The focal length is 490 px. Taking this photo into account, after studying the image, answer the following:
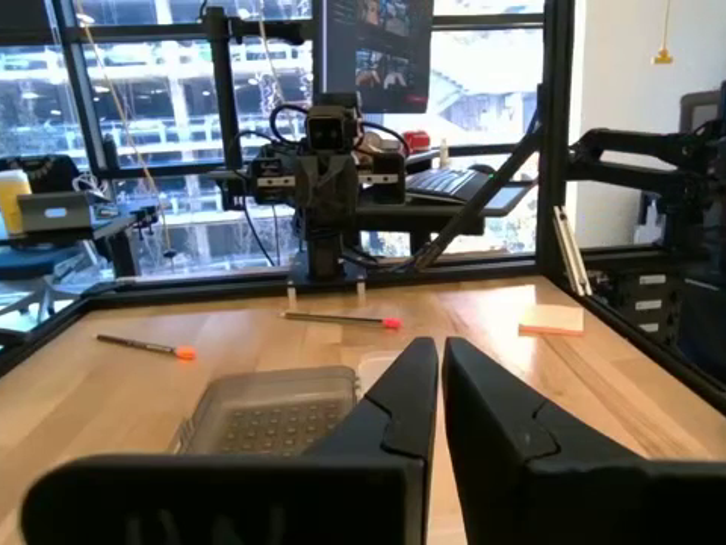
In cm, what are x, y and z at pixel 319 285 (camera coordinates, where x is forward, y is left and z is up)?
(77.5, 6.6, -2.0)

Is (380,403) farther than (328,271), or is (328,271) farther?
(328,271)

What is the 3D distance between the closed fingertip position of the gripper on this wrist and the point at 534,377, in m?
0.418

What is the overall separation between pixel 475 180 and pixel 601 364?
83.1 centimetres

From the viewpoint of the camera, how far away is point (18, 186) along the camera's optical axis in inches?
74.67

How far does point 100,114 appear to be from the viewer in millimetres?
3090

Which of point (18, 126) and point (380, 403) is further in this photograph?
point (18, 126)

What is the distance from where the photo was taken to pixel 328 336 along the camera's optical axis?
62.3 cm

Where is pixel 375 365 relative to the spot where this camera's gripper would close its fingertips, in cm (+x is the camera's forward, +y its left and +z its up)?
(42.3, 0.3, -8.1)

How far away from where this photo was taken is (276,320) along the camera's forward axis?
2.257 feet

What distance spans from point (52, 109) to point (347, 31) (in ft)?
8.927

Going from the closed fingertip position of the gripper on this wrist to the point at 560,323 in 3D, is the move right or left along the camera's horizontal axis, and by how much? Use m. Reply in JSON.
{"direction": "right", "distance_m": 0.228}

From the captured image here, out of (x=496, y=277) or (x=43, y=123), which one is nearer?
(x=496, y=277)

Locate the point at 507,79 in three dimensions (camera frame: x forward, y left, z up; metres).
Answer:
(3.203, -0.963, 1.282)

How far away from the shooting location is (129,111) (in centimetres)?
307.9

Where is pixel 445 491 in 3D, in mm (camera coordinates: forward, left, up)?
(343, -59, -156)

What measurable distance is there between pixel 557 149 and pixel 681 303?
1.154 ft

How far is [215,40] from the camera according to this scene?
1.288 metres

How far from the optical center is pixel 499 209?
0.975 m

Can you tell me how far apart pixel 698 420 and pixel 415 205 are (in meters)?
0.760

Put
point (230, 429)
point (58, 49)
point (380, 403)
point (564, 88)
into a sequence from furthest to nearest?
point (58, 49), point (564, 88), point (230, 429), point (380, 403)

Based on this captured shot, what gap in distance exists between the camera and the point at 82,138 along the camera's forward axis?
308.5 cm

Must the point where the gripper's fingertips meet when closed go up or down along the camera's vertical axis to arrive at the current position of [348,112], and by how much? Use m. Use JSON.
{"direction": "up", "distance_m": 0.215}

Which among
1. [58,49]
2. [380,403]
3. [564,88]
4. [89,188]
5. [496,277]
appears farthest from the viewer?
[58,49]

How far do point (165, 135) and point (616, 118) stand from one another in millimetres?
2840

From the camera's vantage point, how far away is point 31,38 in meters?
2.917

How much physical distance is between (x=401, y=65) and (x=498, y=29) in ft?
7.474
